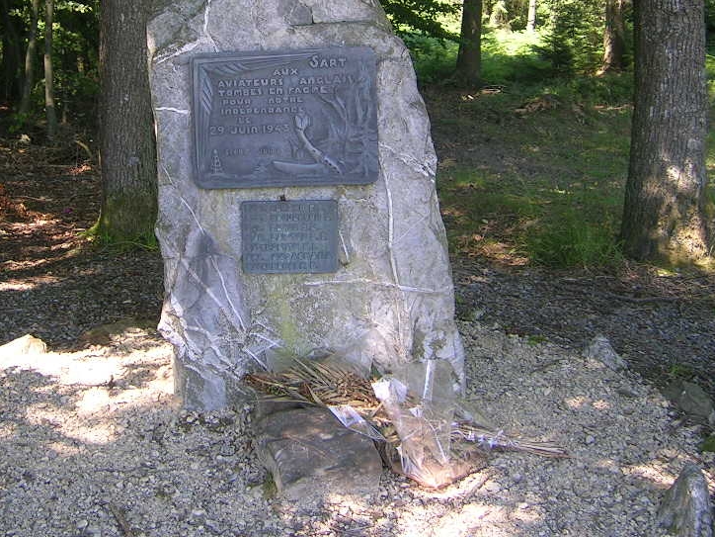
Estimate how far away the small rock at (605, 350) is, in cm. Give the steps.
Edge pixels: (596, 335), (622, 370)
True size ≈ 25.2 cm
Size in the image = √((622 - 596)² + (370 - 335)²) = 44 px
Focal length ≈ 830 px
Distance from the camera = focal length × true size / size in the image = 830 × 25.2 / 44 = 475.4 cm
